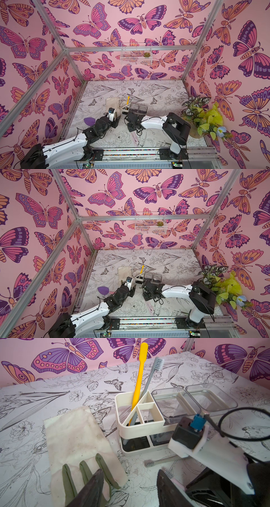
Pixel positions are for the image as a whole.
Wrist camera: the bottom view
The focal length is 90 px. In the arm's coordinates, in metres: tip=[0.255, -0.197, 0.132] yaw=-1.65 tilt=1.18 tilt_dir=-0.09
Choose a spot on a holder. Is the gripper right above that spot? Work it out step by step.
Holder: pixel (139, 427)
Going straight down, the gripper lands at: (128, 490)
Error right in the picture: about 0.014 m
Error up in the picture: about 0.062 m
Picture right, in the arm's axes = (cos(yaw), sin(yaw)) = (cos(-1.65), sin(-1.65)) = (-0.079, -0.997)
Picture up, in the arm's axes = (-sin(yaw), cos(yaw)) = (0.997, -0.079)
Move = error right * picture right + error up * picture up = 0.014 * (-0.079, -0.997) + 0.062 * (0.997, -0.079) = (0.061, -0.019) m
Target = tip + move = (0.255, -0.197) + (0.061, -0.019) = (0.316, -0.216) m
Length of the move = sqrt(0.061^2 + (-0.019)^2) = 0.064 m
Lined up (within 0.02 m)? 0.064 >= 0.02, so no
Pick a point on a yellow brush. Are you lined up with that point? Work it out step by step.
Yellow brush: pixel (135, 393)
Going straight down, the gripper lands at: (128, 490)
Error right in the picture: about 0.010 m
Error up in the picture: about 0.135 m
Picture right, in the arm's axes = (cos(yaw), sin(yaw)) = (cos(-1.65), sin(-1.65)) = (-0.079, -0.997)
Picture up, in the arm's axes = (-sin(yaw), cos(yaw)) = (0.997, -0.079)
Move = error right * picture right + error up * picture up = 0.010 * (-0.079, -0.997) + 0.135 * (0.997, -0.079) = (0.134, -0.021) m
Target = tip + move = (0.255, -0.197) + (0.134, -0.021) = (0.389, -0.218) m
Length of the move = sqrt(0.134^2 + (-0.021)^2) = 0.136 m
Lined up (within 0.02 m)? 0.136 >= 0.02, so no
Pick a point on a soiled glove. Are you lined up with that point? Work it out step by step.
Soiled glove: pixel (75, 439)
Going straight down, the gripper lands at: (128, 490)
Error right in the picture: about -0.134 m
Error up in the picture: about 0.099 m
Picture right, in the arm's axes = (cos(yaw), sin(yaw)) = (cos(-1.65), sin(-1.65)) = (-0.079, -0.997)
Picture up, in the arm's axes = (-sin(yaw), cos(yaw)) = (0.997, -0.079)
Move = error right * picture right + error up * picture up = -0.134 * (-0.079, -0.997) + 0.099 * (0.997, -0.079) = (0.109, 0.126) m
Target = tip + move = (0.255, -0.197) + (0.109, 0.126) = (0.364, -0.071) m
Length of the move = sqrt(0.109^2 + 0.126^2) = 0.167 m
Lined up (within 0.02 m)? 0.167 >= 0.02, so no
